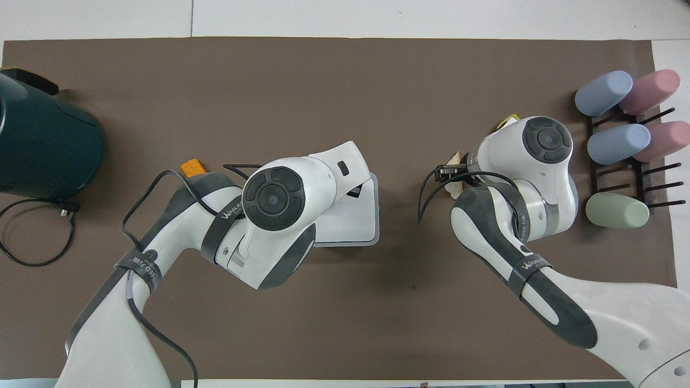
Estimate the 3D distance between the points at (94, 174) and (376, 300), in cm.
70.6
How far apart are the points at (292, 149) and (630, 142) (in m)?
0.716
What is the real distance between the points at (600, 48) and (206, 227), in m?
0.980
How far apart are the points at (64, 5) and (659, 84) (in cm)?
138.2
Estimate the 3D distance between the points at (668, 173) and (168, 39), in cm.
122.1
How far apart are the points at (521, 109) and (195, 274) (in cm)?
85.1
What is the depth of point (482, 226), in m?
0.507
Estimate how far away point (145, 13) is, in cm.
91.6
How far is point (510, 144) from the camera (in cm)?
52.3
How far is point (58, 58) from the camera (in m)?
0.909
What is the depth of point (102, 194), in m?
0.853
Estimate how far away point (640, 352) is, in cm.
36.7
